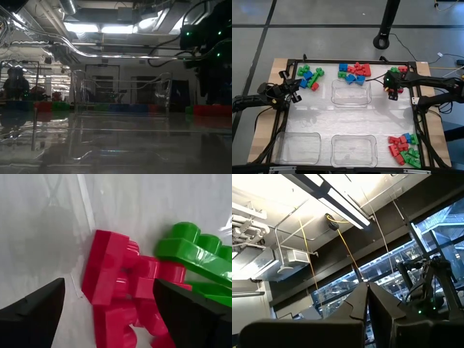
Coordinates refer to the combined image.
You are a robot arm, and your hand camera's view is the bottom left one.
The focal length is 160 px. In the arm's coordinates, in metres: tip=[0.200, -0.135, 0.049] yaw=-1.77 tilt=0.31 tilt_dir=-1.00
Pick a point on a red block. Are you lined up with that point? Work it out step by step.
Red block: pixel (106, 268)
Spot straight below the gripper: (98, 276)
Offset right in the picture ≈ 0.007 m
Offset up in the picture ≈ 0.006 m
Picture right, in the arm's axes = (cos(yaw), sin(yaw)) = (cos(-1.77), sin(-1.77)) = (-0.198, -0.980)
Picture up, in the arm's axes = (-sin(yaw), cos(yaw)) = (0.980, -0.198)
Move = offset right × picture right + offset up × picture up = 0.007 × (-0.198, -0.980) + 0.006 × (0.980, -0.198) = (0.004, -0.008) m
Goal = tip + move = (0.200, -0.135) + (0.004, -0.008) = (0.204, -0.143) m
Length of the move = √(0.004² + (-0.008)²) = 0.009 m
Lined up (within 0.02 m)? 0.009 < 0.02, so yes
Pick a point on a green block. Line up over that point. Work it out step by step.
Green block: pixel (199, 253)
Spot straight below the gripper: (98, 276)
Offset right in the picture ≈ 0.101 m
Offset up in the picture ≈ 0.019 m
Picture right, in the arm's axes = (cos(yaw), sin(yaw)) = (cos(-1.77), sin(-1.77)) = (-0.198, -0.980)
Picture up, in the arm's axes = (-sin(yaw), cos(yaw)) = (0.980, -0.198)
Move = offset right × picture right + offset up × picture up = 0.101 × (-0.198, -0.980) + 0.019 × (0.980, -0.198) = (-0.001, -0.103) m
Goal = tip + move = (0.200, -0.135) + (-0.001, -0.103) = (0.199, -0.238) m
Length of the move = √((-0.001)² + (-0.103)²) = 0.103 m
Lined up before moving (within 0.02 m)? 0.103 ≥ 0.02, so no
